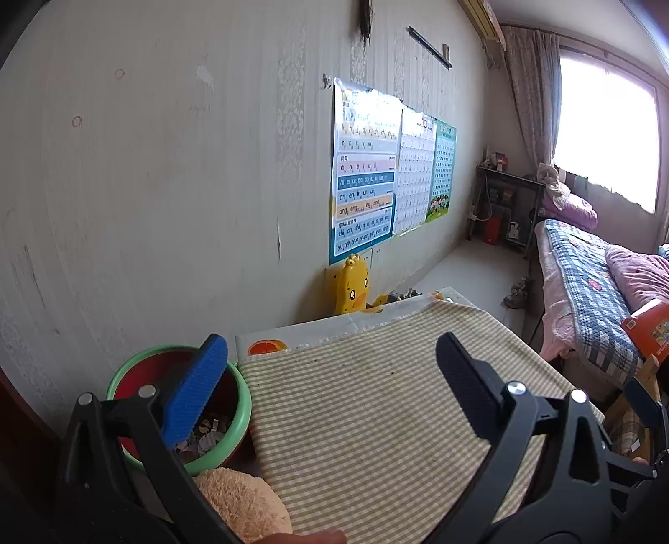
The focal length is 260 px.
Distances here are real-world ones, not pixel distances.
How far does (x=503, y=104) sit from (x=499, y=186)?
940 mm

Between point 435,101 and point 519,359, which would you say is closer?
point 519,359

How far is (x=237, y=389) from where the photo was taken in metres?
0.315

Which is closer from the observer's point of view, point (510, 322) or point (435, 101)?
point (435, 101)

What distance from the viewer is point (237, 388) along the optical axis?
0.316m

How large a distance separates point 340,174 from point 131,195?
57.4cm

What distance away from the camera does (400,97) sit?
83.8 cm

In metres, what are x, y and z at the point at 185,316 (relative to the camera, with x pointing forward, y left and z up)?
(0.514, 0.338, -0.120)

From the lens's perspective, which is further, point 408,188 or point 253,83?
point 408,188

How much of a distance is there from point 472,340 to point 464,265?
4.943 ft

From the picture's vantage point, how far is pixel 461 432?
27.6cm

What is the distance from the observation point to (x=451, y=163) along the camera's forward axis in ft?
4.727

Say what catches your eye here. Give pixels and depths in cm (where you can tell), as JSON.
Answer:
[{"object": "tan plush toy", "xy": [247, 502]}, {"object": "checked tablecloth", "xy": [376, 419], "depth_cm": 31.4}, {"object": "yellow duck toy", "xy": [353, 285], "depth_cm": 84.6}]

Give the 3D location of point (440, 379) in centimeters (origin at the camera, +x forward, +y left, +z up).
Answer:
(37.2, -18.0, -19.4)

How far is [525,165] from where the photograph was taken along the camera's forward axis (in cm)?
196.3

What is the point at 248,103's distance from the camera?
457 mm

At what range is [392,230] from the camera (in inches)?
43.27

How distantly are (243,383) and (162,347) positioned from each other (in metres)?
0.176
